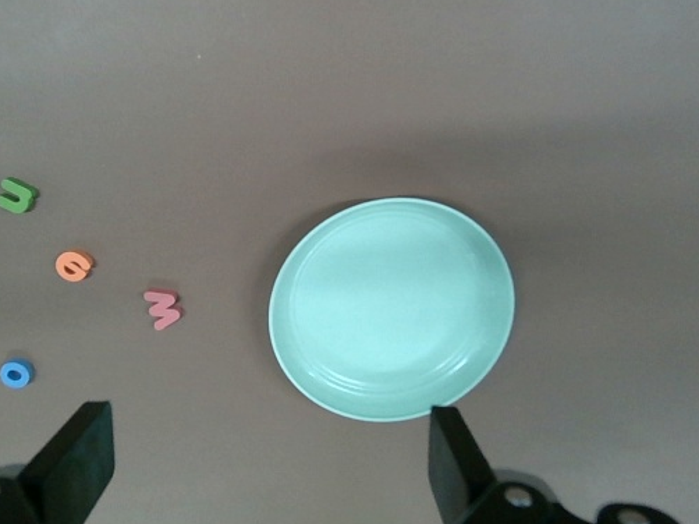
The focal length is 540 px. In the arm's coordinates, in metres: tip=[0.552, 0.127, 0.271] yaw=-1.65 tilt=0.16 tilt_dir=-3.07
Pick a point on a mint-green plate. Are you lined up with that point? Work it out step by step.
Mint-green plate: at (393, 298)
Going straight down, the gripper lands at: (284, 202)
Gap right in the image ≈ 0.088 m
Gap up in the image ≈ -0.084 m
Image right, in the arm's axes = (cos(yaw), sin(yaw)) = (cos(-1.65), sin(-1.65)) = (-0.079, -0.997)
Image up, in the arm's axes = (-sin(yaw), cos(yaw)) = (0.997, -0.079)
Move = gap right * image right + gap up * image up = 0.088 * (-0.079, -0.997) + (-0.084) * (0.997, -0.079) = (-0.091, -0.081) m
Target = tip + move = (0.552, 0.127) + (-0.091, -0.081) = (0.461, 0.046) m
Length of the move = sqrt((-0.091)^2 + (-0.081)^2) = 0.122 m
Lined up (within 0.02 m)? 0.122 >= 0.02, so no
